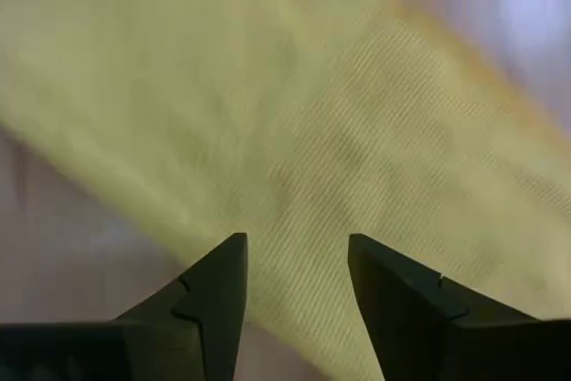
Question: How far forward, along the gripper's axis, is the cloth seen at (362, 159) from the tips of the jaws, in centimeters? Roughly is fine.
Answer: 5 cm

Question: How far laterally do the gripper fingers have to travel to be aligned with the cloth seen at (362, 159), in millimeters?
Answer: right by 27 mm

